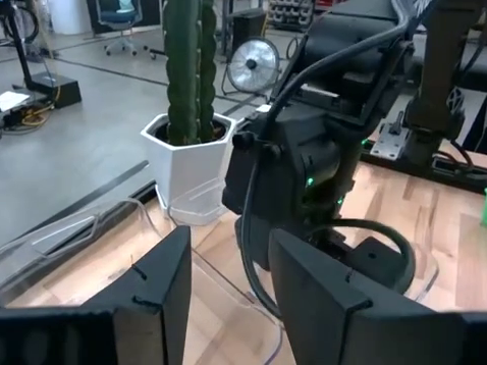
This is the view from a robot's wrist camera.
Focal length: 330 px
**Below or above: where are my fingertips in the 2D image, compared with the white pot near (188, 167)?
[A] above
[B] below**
B

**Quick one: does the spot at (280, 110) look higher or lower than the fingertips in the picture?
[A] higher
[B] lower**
A

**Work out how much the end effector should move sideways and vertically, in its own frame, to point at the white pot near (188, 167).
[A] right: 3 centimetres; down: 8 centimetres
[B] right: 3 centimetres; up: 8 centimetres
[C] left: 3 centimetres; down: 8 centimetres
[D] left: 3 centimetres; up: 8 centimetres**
C

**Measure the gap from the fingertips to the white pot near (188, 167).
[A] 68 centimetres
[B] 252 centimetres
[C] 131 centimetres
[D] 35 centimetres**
D

